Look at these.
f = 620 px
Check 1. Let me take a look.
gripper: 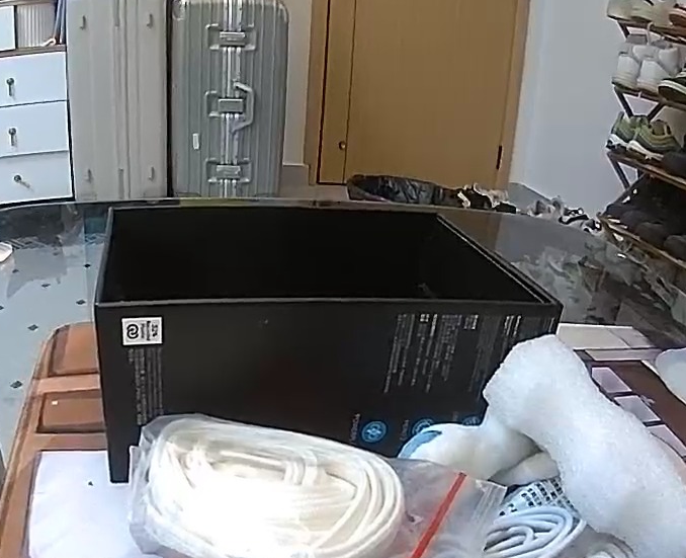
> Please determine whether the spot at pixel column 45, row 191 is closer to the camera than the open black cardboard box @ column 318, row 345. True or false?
False
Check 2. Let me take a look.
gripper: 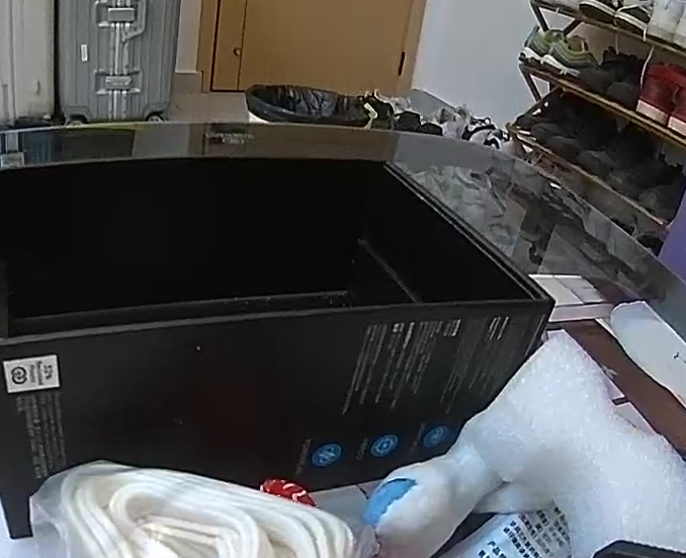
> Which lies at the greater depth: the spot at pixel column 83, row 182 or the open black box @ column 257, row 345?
The spot at pixel column 83, row 182
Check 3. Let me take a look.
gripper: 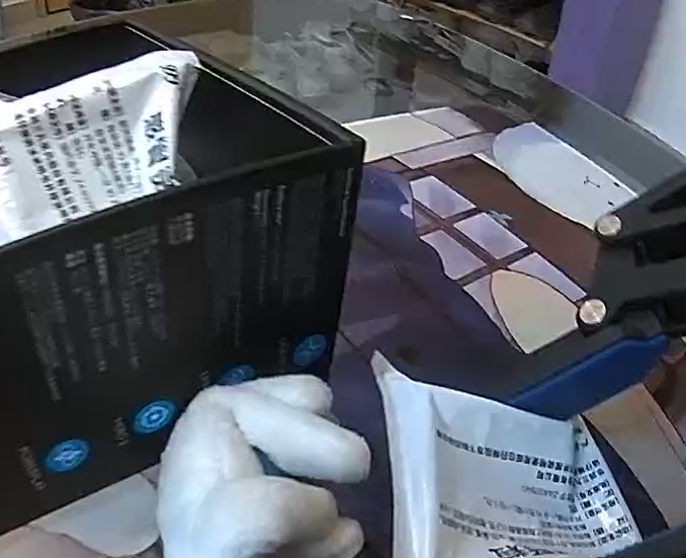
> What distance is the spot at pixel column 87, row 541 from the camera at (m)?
0.12 m
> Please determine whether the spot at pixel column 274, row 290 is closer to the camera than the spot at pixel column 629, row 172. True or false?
True
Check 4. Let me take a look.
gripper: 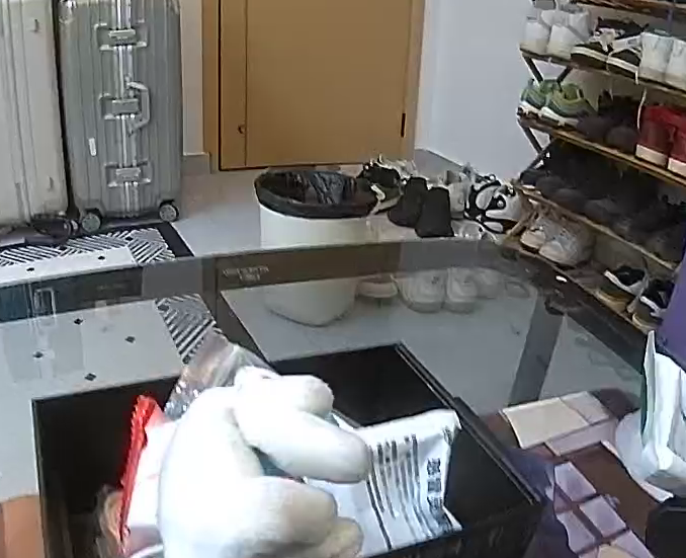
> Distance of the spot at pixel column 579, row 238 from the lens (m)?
1.86 m
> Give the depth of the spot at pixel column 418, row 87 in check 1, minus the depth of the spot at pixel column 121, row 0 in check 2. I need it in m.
0.97 m
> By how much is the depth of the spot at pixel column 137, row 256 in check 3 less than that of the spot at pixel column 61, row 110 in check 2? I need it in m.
1.60 m
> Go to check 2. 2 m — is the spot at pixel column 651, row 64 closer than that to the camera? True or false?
True
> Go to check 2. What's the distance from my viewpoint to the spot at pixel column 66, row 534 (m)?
0.10 m
